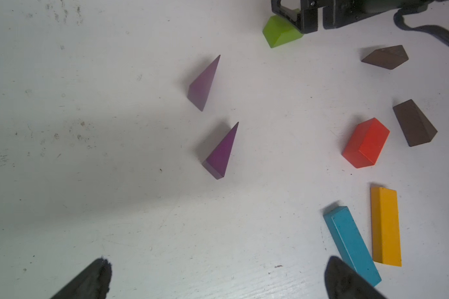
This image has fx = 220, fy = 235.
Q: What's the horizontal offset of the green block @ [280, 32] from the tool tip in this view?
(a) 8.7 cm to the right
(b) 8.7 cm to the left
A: a
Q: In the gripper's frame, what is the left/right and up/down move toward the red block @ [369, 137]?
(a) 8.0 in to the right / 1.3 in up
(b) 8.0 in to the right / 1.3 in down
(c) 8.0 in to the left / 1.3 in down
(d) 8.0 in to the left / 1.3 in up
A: b
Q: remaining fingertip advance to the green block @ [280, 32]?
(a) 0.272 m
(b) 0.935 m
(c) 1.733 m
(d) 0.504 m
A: a
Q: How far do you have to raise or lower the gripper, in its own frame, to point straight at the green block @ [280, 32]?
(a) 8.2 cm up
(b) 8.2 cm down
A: a
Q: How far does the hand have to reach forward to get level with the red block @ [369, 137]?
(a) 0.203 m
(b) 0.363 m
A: a
